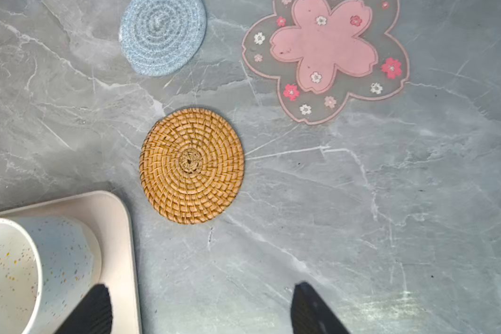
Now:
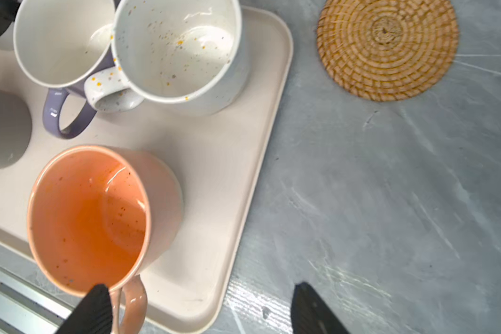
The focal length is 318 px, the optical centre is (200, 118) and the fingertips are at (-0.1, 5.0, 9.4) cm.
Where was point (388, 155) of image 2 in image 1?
[235, 261]
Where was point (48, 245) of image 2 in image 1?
out of view
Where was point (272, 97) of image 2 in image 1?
[131, 258]
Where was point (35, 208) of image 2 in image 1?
out of view
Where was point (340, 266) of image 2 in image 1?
out of view
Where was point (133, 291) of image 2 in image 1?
out of view
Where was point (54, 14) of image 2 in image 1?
out of view
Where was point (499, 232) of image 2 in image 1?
[340, 284]
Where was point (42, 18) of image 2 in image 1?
out of view
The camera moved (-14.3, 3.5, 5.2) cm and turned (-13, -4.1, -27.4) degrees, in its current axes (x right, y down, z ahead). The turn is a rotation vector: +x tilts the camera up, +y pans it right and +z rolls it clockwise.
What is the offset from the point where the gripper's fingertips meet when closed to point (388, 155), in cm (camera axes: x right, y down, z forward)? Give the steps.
Same point in image 1: (235, 261)
Lens distortion: small
With the camera's turn undone = (235, 261) rotated by (13, 4.1, 27.4) degrees = (205, 189)
Disparity in x = 205 - 388 = -183 px
Pixels from centre = 205 - 200 = 5 px
Depth = (focal length * move right - pixels from centre * move ahead) / disparity = (318 * (-14.3) - 5 * 5.2) / (-183) = (-4547.4 - 26) / (-183) = -4573.4 / (-183) = 25.0 cm
Right of the camera ~ 14.9 cm
Down from the camera ~ 2.7 cm
Offset = (right, down, depth) - fingertips = (14.9, 2.7, 25.0) - (-0.1, 5.0, 9.4) = (15.0, -2.3, 15.6) cm
Between the fingers? no
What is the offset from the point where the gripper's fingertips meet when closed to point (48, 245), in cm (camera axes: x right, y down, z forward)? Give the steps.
Same point in image 1: out of view, so can't triangulate
Depth ~ 22.2 cm
Right of the camera ~ -10.6 cm
Down from the camera ~ 8.3 cm
Offset = (right, down, depth) - fingertips = (-10.6, 8.3, 22.2) - (-0.1, 5.0, 9.4) = (-10.5, 3.3, 12.8) cm
Between the fingers? no
